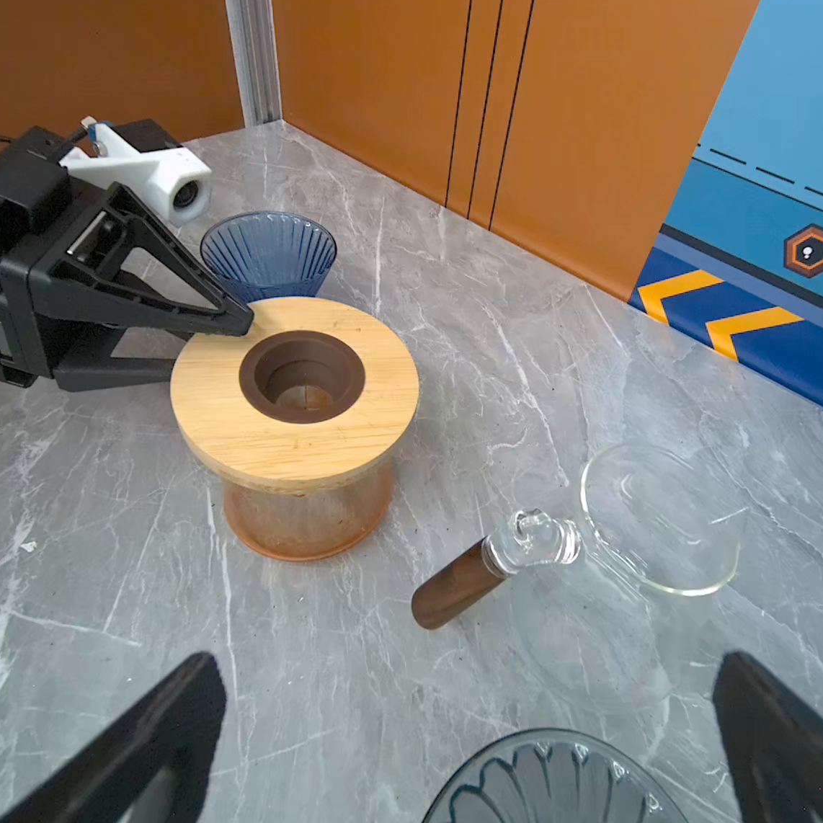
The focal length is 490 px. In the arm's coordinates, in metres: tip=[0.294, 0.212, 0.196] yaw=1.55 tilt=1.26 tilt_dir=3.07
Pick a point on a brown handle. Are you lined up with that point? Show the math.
Brown handle: at (466, 580)
Going straight down, the gripper lands at: (409, 818)
Error right in the image ≈ 0.015 m
Error up in the image ≈ 0.073 m
Image right, in the arm's axes = (cos(yaw), sin(yaw)) = (cos(1.55), sin(1.55)) = (0.021, 1.000)
Image up, in the arm's axes = (-sin(yaw), cos(yaw)) = (-1.000, 0.021)
Move = error right · image right + error up · image up = 0.015 · (0.021, 1.000) + 0.073 · (-1.000, 0.021) = (-0.073, 0.017) m
New position = tip + move = (0.294, 0.212) + (-0.073, 0.017) = (0.221, 0.229) m
Length of the move = √((-0.073)² + 0.017²) = 0.075 m
Lined up (within 0.02 m)? 0.075 ≥ 0.02, so no
